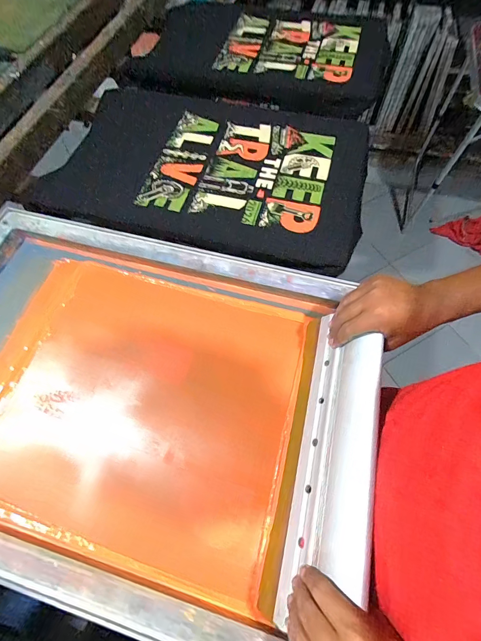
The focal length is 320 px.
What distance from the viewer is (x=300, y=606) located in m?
0.273

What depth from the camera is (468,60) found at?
61.94 inches

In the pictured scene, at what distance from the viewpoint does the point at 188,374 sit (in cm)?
47.6

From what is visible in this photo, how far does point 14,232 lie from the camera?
1.842 feet

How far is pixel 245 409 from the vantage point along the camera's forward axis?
452 mm

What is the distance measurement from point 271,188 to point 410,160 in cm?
188.1

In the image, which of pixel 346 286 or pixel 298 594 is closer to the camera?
pixel 298 594

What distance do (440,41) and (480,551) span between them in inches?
81.41

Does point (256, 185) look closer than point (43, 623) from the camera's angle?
No

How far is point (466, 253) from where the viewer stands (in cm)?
167.9

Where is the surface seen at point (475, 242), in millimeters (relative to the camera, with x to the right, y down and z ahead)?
(1237, -409, 1668)

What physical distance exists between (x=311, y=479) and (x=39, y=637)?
1.136 ft

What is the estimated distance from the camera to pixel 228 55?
2.716ft

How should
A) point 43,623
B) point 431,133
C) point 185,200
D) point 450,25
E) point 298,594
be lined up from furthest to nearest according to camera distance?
point 431,133
point 450,25
point 185,200
point 43,623
point 298,594

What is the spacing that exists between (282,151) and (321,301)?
0.377m

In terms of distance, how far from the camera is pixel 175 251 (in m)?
0.529

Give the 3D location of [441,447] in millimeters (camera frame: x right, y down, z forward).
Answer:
(165, 104, 260)

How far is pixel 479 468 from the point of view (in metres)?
0.226

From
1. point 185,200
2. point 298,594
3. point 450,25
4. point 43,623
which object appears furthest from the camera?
point 450,25

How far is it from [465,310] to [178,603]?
1.467 feet

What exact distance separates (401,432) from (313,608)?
0.558ft

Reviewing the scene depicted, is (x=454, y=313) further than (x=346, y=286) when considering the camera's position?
No

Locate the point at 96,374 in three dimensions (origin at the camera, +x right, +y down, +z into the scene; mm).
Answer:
(-213, 79, 470)
